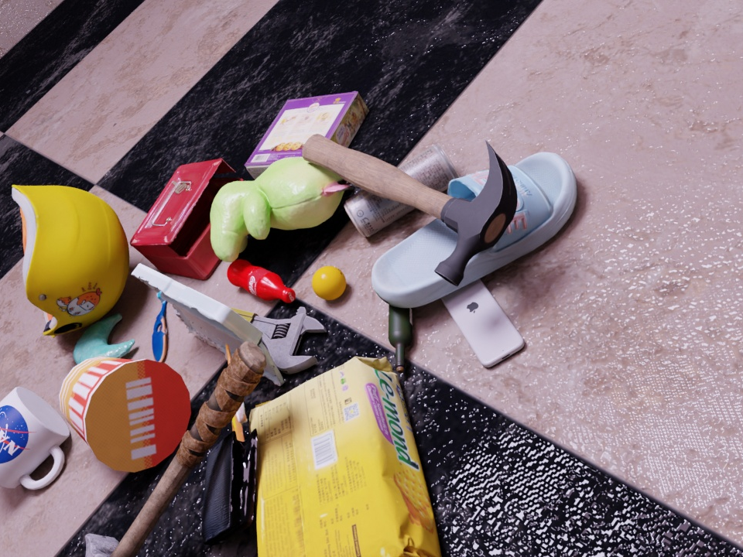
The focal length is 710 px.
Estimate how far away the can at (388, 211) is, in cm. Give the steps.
Endpoints: (351, 221), (449, 160)
Actual span ≈ 13.9 cm
Span in pixels = sqrt((449 - 351)^2 + (221 - 160)^2) = 115 px
Depth = focal length * actual span / span in pixels = 710 * 13.9 / 115 = 85.8 cm
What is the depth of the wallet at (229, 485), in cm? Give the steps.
Endpoints: (229, 427), (221, 539)
Actual span ≈ 10.7 cm
Span in pixels = sqrt((229 - 221)^2 + (539 - 427)^2) = 112 px
Depth = focal length * actual span / span in pixels = 710 * 10.7 / 112 = 67.8 cm
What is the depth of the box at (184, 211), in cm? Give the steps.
Endpoints: (229, 166), (161, 271)
Actual span ≈ 18.3 cm
Span in pixels = sqrt((229 - 161)^2 + (271 - 166)^2) = 125 px
Depth = focal length * actual span / span in pixels = 710 * 18.3 / 125 = 103.9 cm
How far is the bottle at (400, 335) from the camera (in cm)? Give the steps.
Endpoints: (400, 308), (400, 373)
Actual span ≈ 6.8 cm
Span in pixels = 373 - 308 = 65 px
Depth = focal length * actual span / span in pixels = 710 * 6.8 / 65 = 74.3 cm
